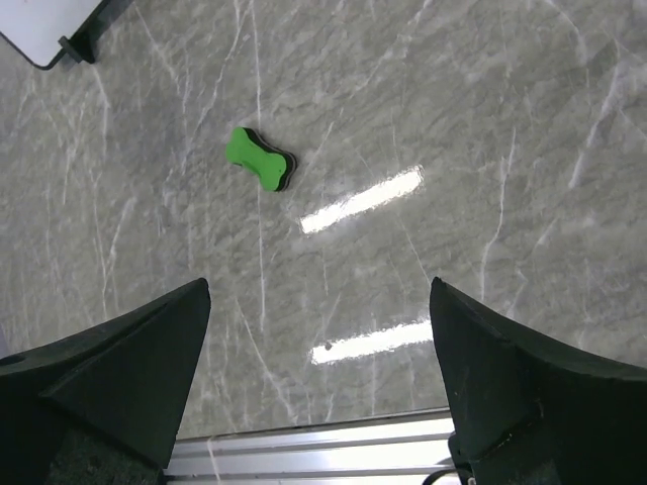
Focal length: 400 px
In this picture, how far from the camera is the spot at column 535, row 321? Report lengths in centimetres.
29.3

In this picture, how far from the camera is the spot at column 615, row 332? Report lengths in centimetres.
27.0

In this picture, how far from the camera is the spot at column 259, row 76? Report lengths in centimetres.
38.9

